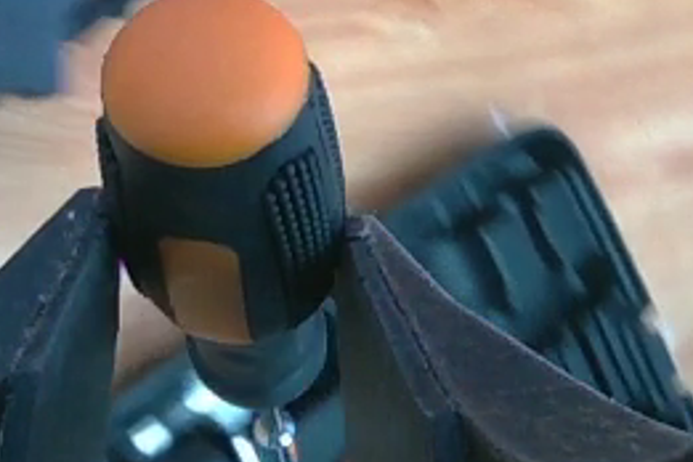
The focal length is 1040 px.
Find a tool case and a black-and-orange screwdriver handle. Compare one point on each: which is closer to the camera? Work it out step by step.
Tool case: at (516, 229), depth ≈ 43.9 cm
Black-and-orange screwdriver handle: at (221, 155), depth ≈ 11.5 cm
Depths: 11.5 < 43.9
Closer to the camera: black-and-orange screwdriver handle
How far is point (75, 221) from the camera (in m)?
0.129
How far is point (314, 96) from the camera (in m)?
0.121
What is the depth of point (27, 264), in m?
0.112
